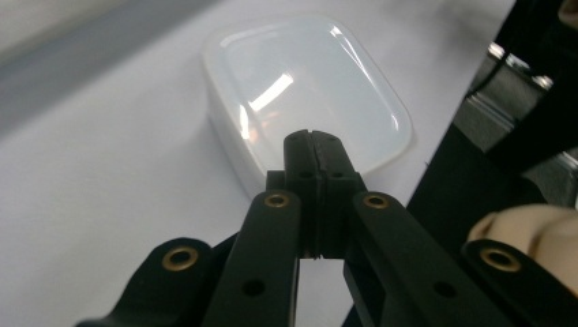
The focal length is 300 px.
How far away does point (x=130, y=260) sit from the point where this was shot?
Roughly 17.6 cm
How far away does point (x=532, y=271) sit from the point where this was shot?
Roughly 5.7 cm
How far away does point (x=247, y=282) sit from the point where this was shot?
Roughly 5.4 cm
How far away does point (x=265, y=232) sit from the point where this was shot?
Roughly 6.7 cm
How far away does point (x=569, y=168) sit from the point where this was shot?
Roughly 126.0 cm
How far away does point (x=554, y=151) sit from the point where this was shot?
Roughly 44.2 cm
